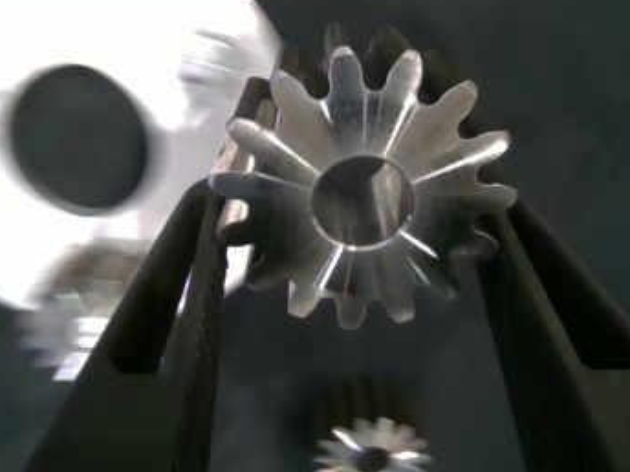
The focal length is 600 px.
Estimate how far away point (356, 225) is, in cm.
10.0
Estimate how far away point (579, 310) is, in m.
0.087
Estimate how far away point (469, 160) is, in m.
0.094
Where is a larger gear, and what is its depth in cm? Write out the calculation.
Location: (367, 198)
Edge pixels: (246, 230), (504, 133)
Span in the image = sqrt((504 - 246)**2 + (230 - 133)**2) = 276 px
Actual span ~ 4.4 cm
Depth = focal length * actual span / span in the image = 600 * 4.4 / 276 = 9.6 cm
